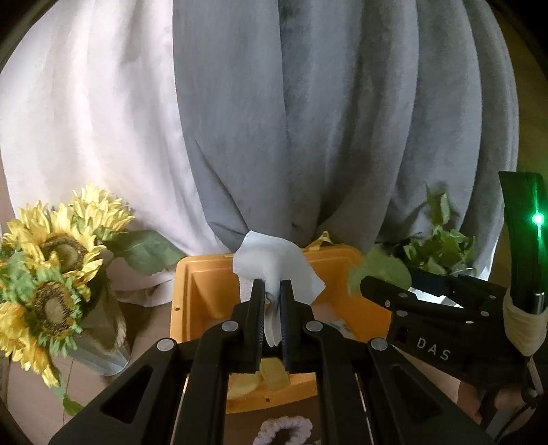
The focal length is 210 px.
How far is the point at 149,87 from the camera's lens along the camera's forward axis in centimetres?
19.5

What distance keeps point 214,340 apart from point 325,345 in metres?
0.040

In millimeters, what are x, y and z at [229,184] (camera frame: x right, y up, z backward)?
(-58, 67, -286)

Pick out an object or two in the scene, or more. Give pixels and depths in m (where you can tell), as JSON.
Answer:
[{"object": "white folded cloth", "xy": [274, 267], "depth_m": 0.156}, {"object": "orange basket", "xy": [206, 284], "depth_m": 0.300}, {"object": "frog plush", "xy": [378, 272]}]

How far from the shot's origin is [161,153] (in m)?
0.244

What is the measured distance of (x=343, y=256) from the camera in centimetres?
34.9

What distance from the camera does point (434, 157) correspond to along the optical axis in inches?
10.71

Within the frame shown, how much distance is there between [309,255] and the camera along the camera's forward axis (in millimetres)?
329

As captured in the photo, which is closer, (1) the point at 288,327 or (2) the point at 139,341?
(1) the point at 288,327

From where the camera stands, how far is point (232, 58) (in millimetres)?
174

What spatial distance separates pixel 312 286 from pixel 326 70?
0.260 m

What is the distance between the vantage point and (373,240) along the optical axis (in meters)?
0.367

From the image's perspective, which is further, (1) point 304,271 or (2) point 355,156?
(2) point 355,156

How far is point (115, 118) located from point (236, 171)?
176mm

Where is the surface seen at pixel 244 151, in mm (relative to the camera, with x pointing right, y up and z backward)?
(-33, 99, -240)

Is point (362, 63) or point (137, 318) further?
point (137, 318)

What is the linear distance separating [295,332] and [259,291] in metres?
0.036

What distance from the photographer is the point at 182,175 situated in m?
0.304
